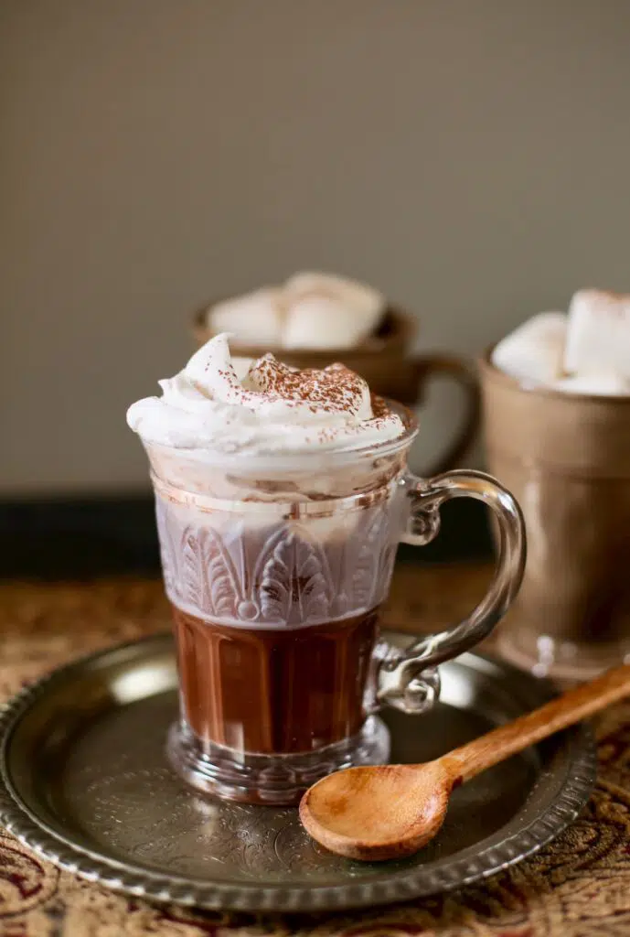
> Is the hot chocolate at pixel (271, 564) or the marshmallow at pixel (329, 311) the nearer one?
The hot chocolate
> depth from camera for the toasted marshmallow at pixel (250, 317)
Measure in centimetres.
65.8 cm
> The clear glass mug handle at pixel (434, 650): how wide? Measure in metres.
0.040 m
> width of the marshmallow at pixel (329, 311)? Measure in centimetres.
3.7 cm
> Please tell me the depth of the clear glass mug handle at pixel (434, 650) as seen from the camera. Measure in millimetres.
536 mm
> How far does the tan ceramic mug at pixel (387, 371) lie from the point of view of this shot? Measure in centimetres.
66.1 cm
